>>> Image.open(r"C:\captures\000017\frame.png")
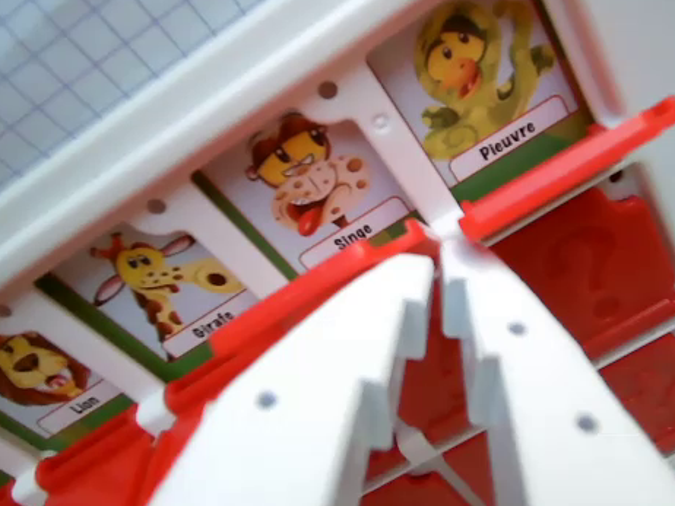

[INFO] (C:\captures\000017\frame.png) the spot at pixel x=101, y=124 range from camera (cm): 7.1
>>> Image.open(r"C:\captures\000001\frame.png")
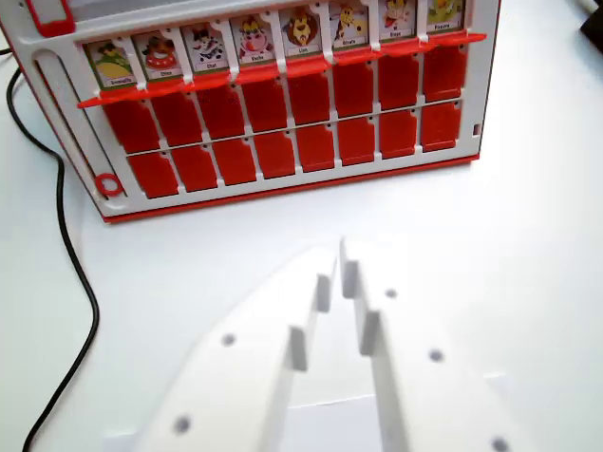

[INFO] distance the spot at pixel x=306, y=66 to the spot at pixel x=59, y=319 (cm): 26.8
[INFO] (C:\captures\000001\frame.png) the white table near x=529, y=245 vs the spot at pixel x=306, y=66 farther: white table near x=529, y=245
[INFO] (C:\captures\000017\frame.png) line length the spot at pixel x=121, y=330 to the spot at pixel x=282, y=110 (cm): 5.2
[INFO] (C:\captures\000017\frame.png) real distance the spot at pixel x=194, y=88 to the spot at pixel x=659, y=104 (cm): 6.6
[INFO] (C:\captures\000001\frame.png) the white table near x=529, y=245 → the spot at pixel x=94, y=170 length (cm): 33.1
